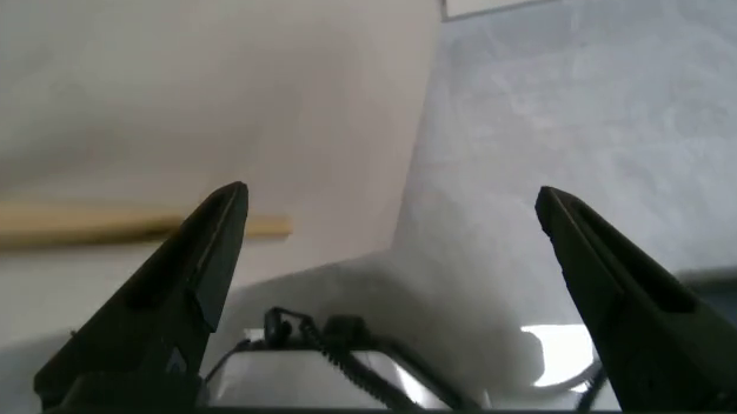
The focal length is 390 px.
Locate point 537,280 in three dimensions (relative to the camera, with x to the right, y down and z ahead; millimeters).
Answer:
(288, 126, 660)

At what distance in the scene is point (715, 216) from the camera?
0.586 m

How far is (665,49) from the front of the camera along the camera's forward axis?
611 mm

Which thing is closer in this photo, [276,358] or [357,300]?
[276,358]

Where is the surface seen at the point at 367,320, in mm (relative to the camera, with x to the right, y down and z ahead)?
(-1, 218, 742)

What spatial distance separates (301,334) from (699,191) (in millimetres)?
642

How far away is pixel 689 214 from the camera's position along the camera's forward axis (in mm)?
598

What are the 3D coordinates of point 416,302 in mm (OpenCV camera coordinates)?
(88, 178, 717)

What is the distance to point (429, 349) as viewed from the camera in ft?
2.327

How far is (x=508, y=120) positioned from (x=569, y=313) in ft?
1.131

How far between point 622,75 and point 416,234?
1.417ft

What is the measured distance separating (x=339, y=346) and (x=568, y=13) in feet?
2.144

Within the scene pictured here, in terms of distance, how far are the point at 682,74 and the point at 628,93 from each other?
0.077 metres

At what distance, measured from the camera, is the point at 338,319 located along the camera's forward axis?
71.1 centimetres

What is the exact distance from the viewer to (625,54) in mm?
627

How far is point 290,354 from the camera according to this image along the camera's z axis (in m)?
0.511

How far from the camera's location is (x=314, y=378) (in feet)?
1.641

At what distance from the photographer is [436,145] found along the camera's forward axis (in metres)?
0.714

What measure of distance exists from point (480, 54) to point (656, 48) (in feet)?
0.891
